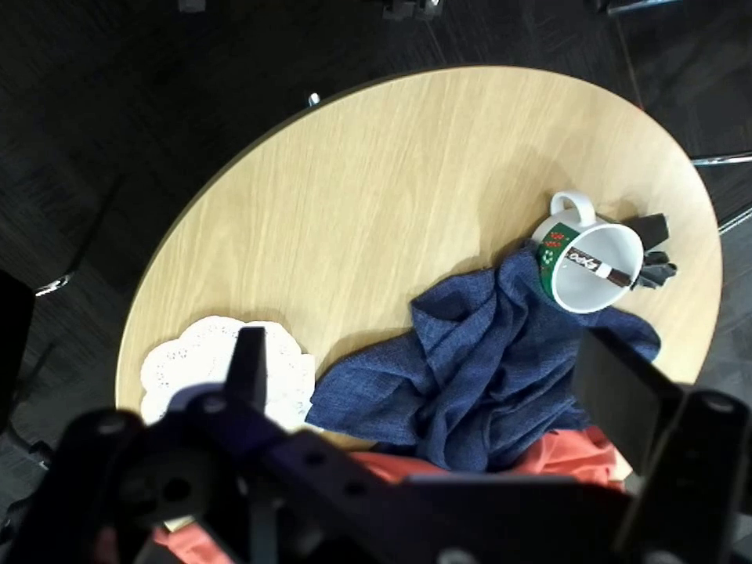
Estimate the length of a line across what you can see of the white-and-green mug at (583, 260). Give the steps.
True size ~ 13.5 cm
Edge pixels: (538, 227), (627, 292)
Size in pixels = sqrt((627 - 538)**2 + (292 - 227)**2) = 110 px
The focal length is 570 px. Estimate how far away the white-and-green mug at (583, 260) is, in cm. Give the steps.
Distance = focal length * true size / size in pixels = 570 * 13.5 / 110 = 70.0 cm
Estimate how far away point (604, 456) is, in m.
0.885
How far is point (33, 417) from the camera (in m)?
1.576
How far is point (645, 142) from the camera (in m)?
0.730
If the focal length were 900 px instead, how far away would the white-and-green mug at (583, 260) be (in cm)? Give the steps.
Distance = focal length * true size / size in pixels = 900 * 13.5 / 110 = 110.5 cm
